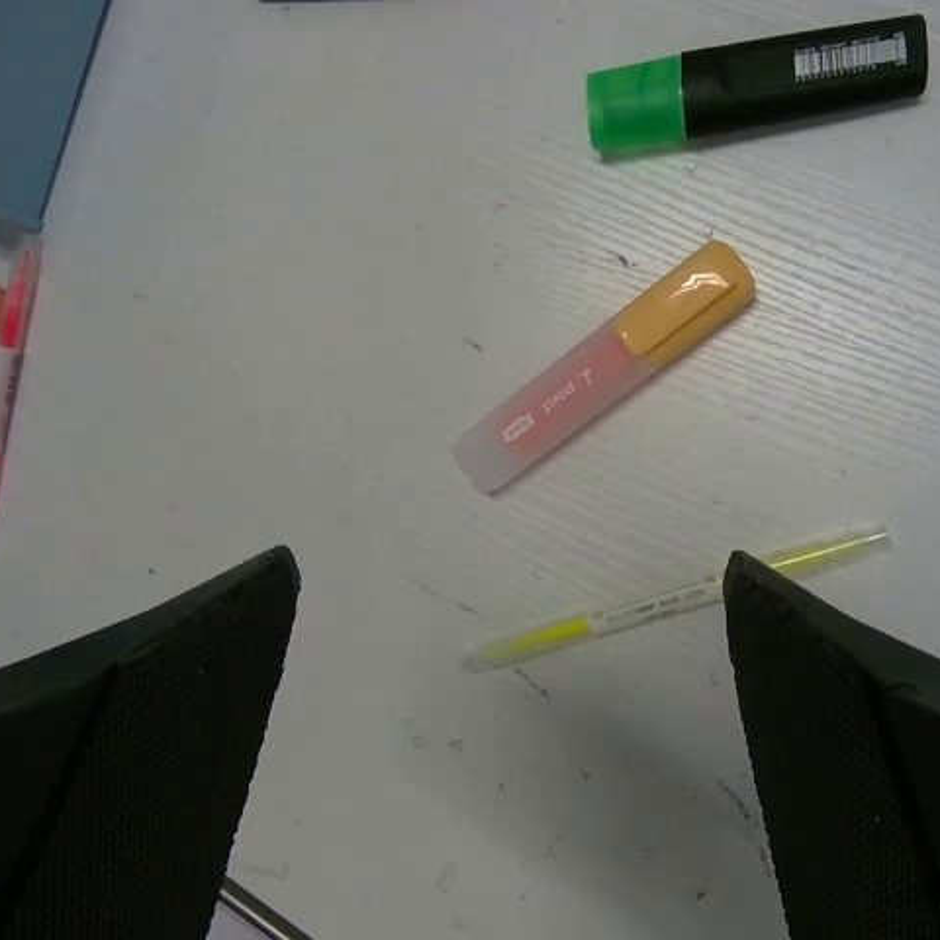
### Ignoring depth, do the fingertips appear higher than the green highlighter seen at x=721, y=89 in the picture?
no

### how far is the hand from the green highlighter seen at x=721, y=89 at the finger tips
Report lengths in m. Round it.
0.18

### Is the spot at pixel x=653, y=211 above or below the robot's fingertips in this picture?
above

